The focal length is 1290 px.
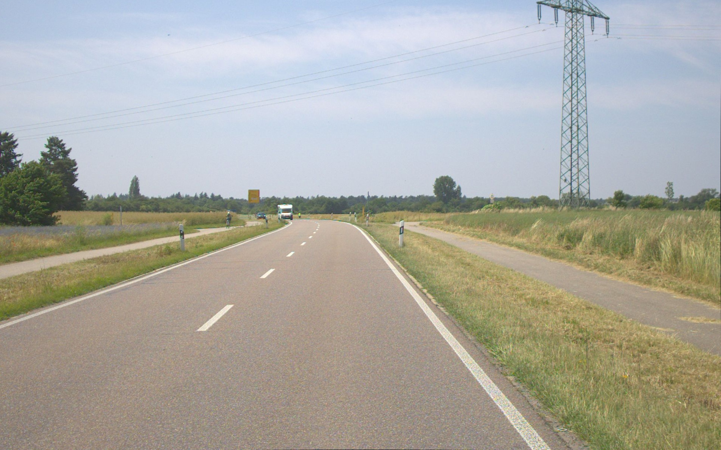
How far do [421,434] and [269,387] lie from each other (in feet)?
8.11

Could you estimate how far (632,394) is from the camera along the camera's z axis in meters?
9.61

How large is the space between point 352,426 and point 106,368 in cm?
399

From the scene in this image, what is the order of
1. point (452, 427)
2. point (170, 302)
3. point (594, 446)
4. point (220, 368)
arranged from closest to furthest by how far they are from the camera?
point (594, 446), point (452, 427), point (220, 368), point (170, 302)

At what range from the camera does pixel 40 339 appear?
15.2 m

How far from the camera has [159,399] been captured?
10.3 metres

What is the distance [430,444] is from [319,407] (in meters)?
1.66

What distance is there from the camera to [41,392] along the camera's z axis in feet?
34.8

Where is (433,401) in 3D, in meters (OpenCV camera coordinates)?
(0.60, 1.42, 10.13)

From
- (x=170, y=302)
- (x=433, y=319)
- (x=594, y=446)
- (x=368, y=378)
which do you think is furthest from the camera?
(x=170, y=302)

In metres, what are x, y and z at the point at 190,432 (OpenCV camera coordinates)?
(-1.14, 1.43, 8.71)

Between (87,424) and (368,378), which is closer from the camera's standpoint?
(87,424)

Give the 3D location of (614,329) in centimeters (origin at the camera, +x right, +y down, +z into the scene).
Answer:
(344, 145, 1724)

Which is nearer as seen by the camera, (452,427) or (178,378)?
(452,427)

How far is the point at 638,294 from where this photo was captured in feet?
86.8

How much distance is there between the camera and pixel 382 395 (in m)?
10.4

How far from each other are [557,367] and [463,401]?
198 centimetres

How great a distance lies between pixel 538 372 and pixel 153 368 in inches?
142

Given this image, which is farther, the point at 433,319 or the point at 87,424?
the point at 433,319

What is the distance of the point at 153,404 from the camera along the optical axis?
32.2 feet

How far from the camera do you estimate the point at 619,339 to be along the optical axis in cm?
1563

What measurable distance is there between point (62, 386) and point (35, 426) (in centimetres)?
201

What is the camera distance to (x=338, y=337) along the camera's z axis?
49.0ft
